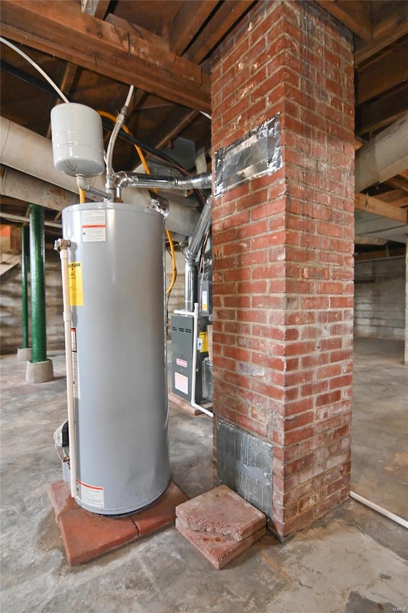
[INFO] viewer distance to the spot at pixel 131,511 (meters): 1.7
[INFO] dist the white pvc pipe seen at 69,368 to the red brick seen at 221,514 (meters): 0.9
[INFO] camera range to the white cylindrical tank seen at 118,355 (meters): 1.7
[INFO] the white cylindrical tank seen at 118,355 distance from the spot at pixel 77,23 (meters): 1.5
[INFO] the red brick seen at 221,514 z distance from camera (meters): 1.6
